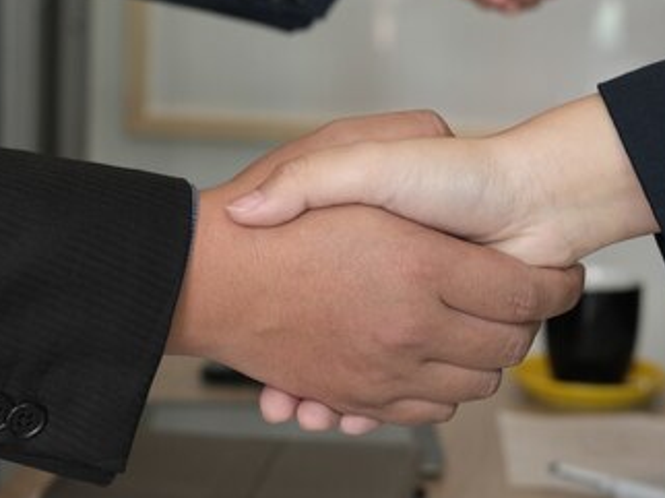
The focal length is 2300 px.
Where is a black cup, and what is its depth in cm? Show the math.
Location: (595, 331)
Edges: (571, 381), (622, 275)
Span in pixels = √((622 − 571)² + (381 − 275)²) = 118 px
Actual span ≈ 9.2 cm
Distance from the camera = focal length × actual span / span in pixels = 2300 × 9.2 / 118 = 179.3 cm
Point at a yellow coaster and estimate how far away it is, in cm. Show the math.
Location: (589, 391)
Edges: (517, 381), (663, 387)
Span in pixels = √((663 − 517)² + (387 − 381)²) = 146 px
Actual span ≈ 11.5 cm
Distance from the camera = focal length × actual span / span in pixels = 2300 × 11.5 / 146 = 181.2 cm
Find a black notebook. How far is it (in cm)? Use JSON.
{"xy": [248, 496], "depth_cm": 148.2}
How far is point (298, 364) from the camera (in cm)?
136.0
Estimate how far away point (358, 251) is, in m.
1.343
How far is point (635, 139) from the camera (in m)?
1.309
